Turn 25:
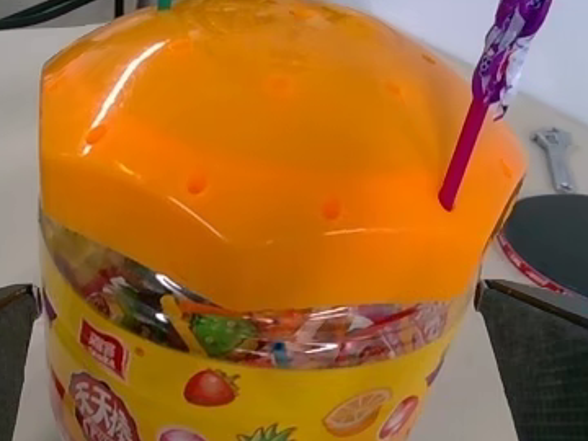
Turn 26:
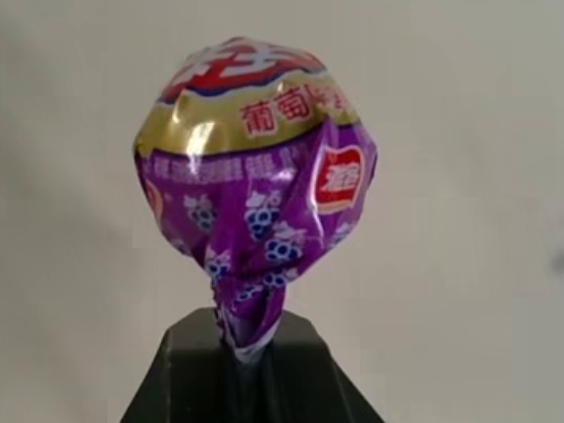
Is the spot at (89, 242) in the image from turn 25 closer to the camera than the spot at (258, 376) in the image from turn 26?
no
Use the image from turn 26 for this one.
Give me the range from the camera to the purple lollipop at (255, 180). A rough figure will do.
7 cm
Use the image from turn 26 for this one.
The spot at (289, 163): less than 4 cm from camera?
no
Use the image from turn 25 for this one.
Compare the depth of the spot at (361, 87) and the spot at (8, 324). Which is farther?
the spot at (361, 87)
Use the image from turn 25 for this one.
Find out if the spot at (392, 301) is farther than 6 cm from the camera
yes
